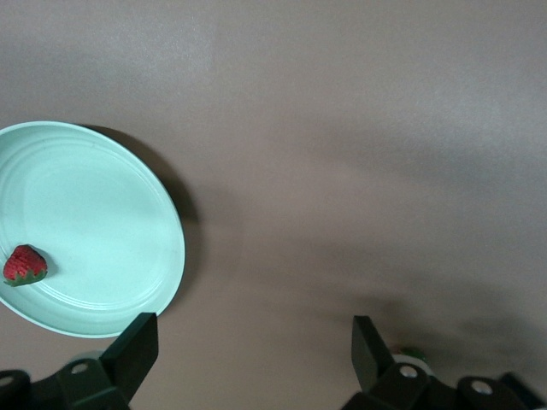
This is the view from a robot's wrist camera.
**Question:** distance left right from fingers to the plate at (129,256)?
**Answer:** 0.12 m to the left

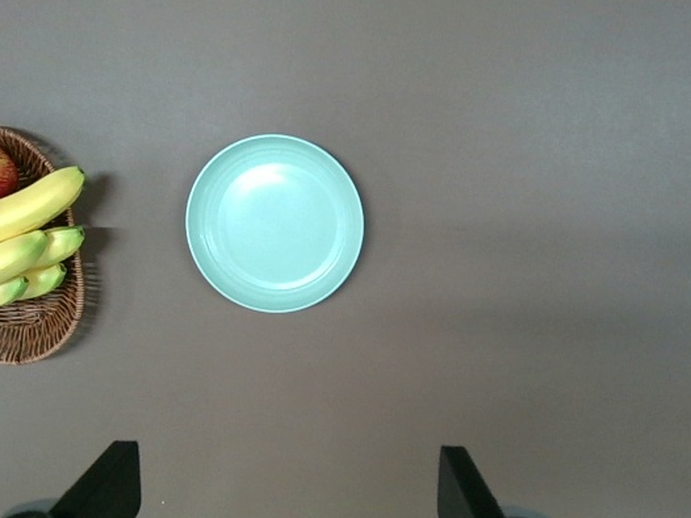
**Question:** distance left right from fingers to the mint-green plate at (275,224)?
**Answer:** 0.04 m to the left

